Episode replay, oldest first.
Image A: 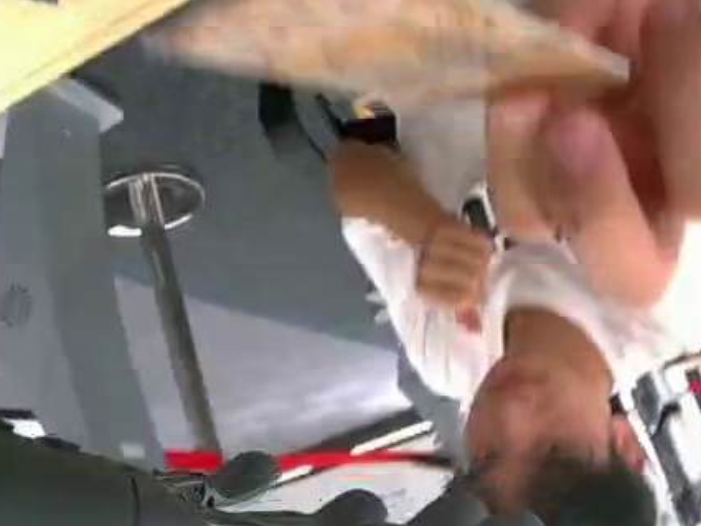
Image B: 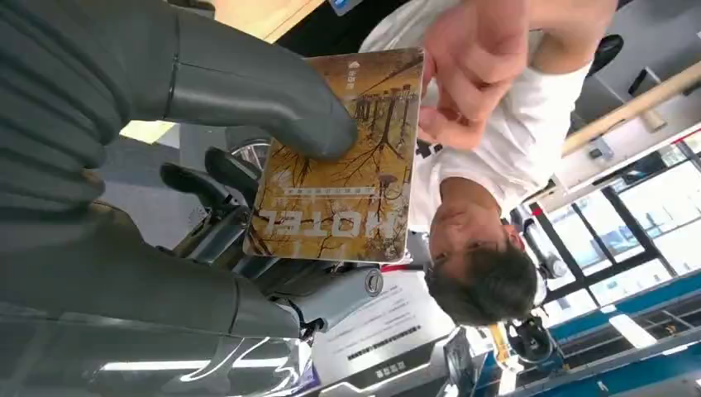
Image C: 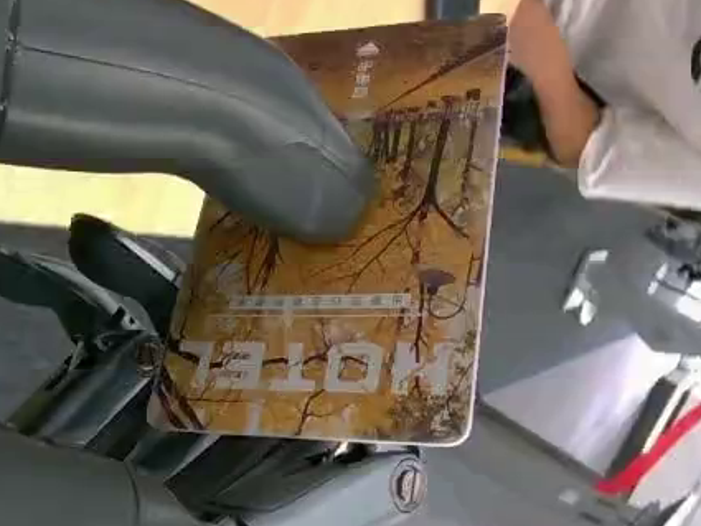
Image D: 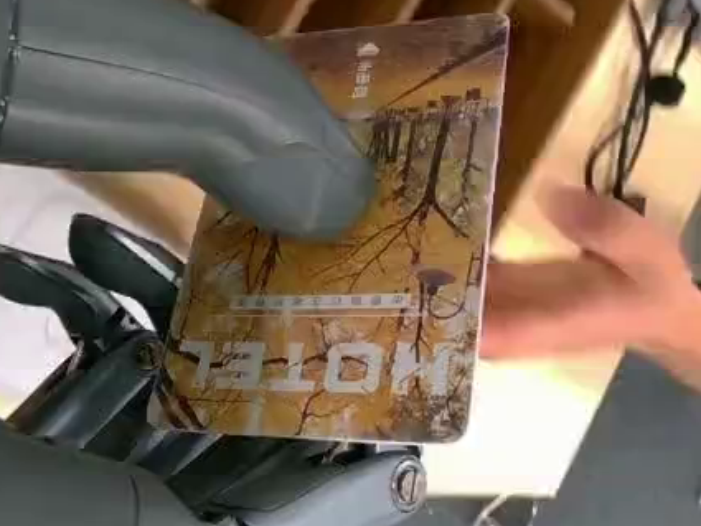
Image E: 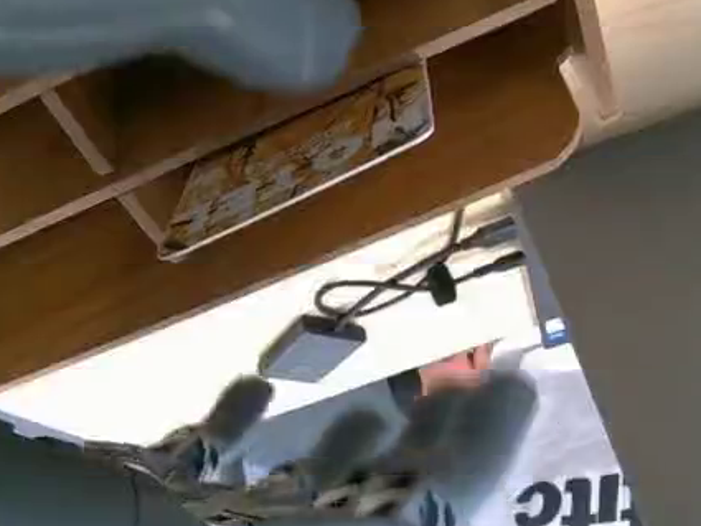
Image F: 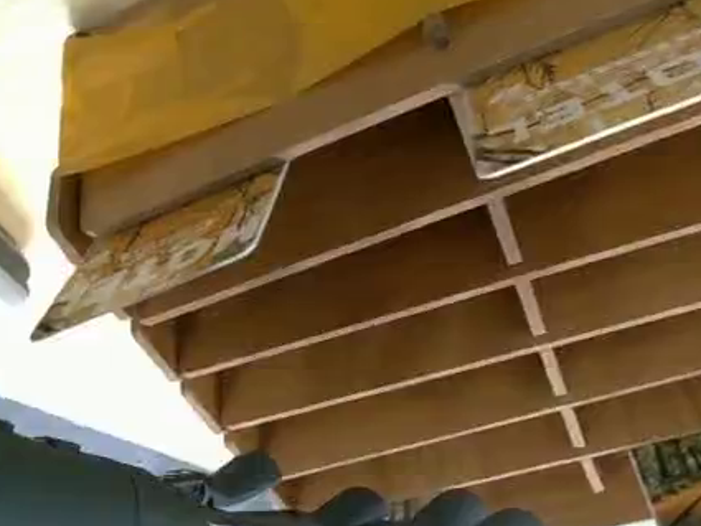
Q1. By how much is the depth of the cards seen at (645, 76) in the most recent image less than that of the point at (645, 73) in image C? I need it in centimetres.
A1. 78 centimeters

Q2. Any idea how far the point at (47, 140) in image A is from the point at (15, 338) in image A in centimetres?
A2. About 45 centimeters

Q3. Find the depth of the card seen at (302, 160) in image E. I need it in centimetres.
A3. About 14 centimeters

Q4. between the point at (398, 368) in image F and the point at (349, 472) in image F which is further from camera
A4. The point at (349, 472) in image F

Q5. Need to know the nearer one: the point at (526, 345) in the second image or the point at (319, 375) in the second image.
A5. The point at (526, 345) in the second image

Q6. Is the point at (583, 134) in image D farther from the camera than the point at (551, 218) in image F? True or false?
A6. True

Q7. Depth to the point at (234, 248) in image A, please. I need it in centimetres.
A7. About 274 centimeters

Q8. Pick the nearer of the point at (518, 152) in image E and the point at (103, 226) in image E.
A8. The point at (518, 152) in image E

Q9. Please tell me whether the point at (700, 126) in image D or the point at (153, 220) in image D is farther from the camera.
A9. The point at (700, 126) in image D

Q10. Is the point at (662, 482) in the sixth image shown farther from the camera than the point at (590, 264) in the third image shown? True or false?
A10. False

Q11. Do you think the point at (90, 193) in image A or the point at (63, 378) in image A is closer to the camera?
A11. The point at (63, 378) in image A

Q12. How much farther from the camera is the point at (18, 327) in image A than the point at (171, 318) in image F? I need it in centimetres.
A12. 124 centimeters

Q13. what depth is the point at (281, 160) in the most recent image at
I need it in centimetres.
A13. About 16 centimeters

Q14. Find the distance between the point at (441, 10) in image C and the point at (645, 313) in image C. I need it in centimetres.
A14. About 314 centimeters

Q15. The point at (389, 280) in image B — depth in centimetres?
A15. About 708 centimeters

